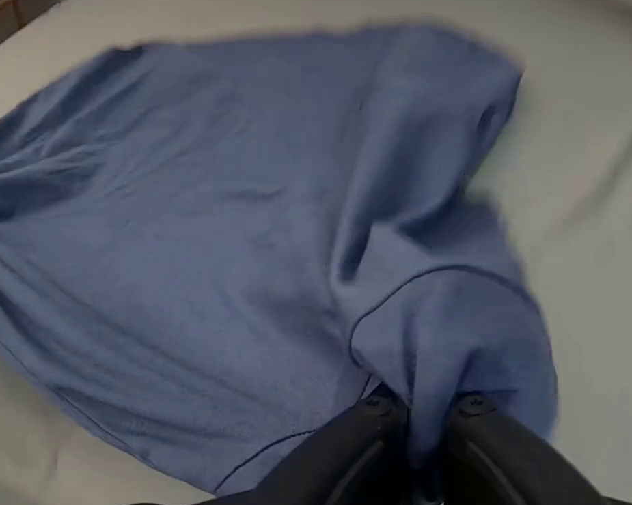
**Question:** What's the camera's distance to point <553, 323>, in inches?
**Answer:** Approximately 8.1 in.

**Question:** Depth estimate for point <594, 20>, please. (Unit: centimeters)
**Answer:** Approximately 57.0 cm.

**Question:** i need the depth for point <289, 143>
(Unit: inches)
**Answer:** Approximately 11.9 in.

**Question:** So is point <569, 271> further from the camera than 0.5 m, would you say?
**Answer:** No.

